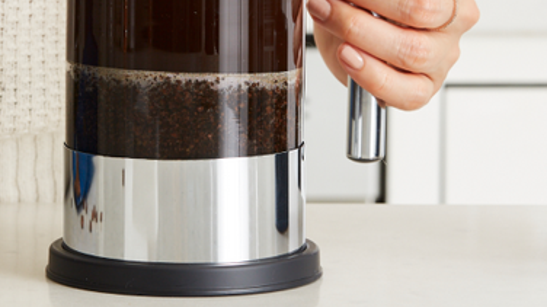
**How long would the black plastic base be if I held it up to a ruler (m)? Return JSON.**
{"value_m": 0.110}

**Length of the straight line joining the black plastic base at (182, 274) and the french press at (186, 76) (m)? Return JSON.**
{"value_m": 0.079}

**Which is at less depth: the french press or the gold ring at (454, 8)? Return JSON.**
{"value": "french press"}

